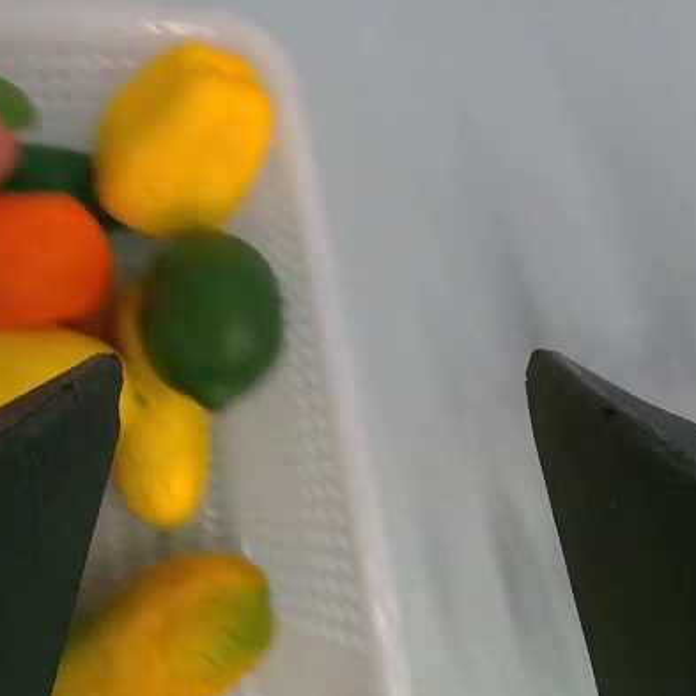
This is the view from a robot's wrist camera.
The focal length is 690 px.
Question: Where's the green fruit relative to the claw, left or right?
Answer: Left.

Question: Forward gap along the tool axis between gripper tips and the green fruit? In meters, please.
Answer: Roughly 0.09 metres.

